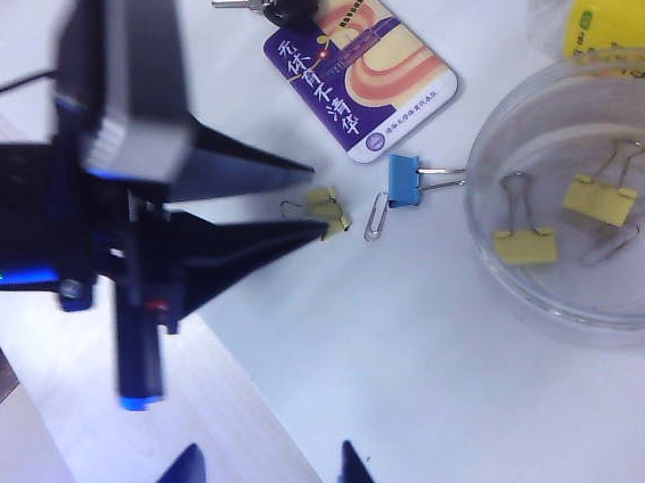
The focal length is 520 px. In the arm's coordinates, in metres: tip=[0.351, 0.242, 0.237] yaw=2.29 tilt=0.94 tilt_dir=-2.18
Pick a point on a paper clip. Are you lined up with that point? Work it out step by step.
Paper clip: pixel (530, 246)
Going straight down, the gripper lands at: (410, 446)
Offset right in the image ≈ 0.058 m
Offset up in the image ≈ 0.083 m
Image right, in the arm's axes = (cos(yaw), sin(yaw)) = (cos(2.29), sin(2.29)) = (-0.659, 0.752)
Image up, in the arm's axes = (-sin(yaw), cos(yaw)) = (-0.752, -0.659)
Move = offset right × image right + offset up × image up = 0.058 × (-0.659, 0.752) + 0.083 × (-0.752, -0.659) = (-0.101, -0.011) m
New position = tip + move = (0.351, 0.242) + (-0.101, -0.011) = (0.250, 0.231) m
Length of the move = √((-0.101)² + (-0.011)²) = 0.102 m
Lined up (within 0.02 m)? 0.102 ≥ 0.02, so no
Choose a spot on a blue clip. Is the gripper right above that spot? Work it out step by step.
Blue clip: pixel (403, 193)
Going straight down, the gripper lands at: (410, 446)
Offset right in the image ≈ 0.003 m
Offset up in the image ≈ 0.119 m
Image right, in the arm's axes = (cos(yaw), sin(yaw)) = (cos(2.29), sin(2.29)) = (-0.659, 0.752)
Image up, in the arm's axes = (-sin(yaw), cos(yaw)) = (-0.752, -0.659)
Move = offset right × image right + offset up × image up = 0.003 × (-0.659, 0.752) + 0.119 × (-0.752, -0.659) = (-0.091, -0.076) m
New position = tip + move = (0.351, 0.242) + (-0.091, -0.076) = (0.260, 0.166) m
Length of the move = √((-0.091)² + (-0.076)²) = 0.119 m
Lined up (within 0.02 m)? 0.119 ≥ 0.02, so no
